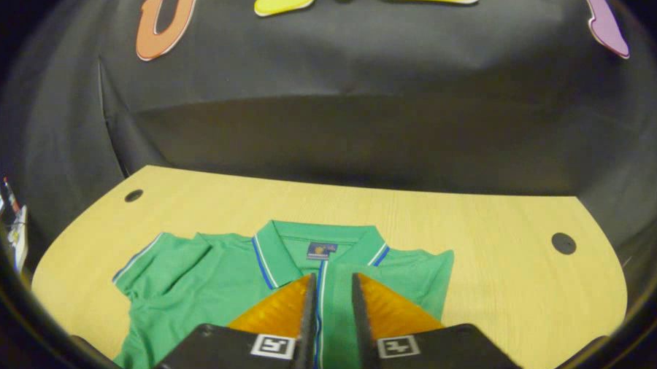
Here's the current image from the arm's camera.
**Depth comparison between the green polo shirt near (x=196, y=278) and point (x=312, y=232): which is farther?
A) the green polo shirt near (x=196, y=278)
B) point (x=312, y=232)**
B

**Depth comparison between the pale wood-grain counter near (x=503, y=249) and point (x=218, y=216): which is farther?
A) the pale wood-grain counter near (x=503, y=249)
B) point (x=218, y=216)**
B

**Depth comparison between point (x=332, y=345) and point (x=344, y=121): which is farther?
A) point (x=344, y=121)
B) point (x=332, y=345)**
A

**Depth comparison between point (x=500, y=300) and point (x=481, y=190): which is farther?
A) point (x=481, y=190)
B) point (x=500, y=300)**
A

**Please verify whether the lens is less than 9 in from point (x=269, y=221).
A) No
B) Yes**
A

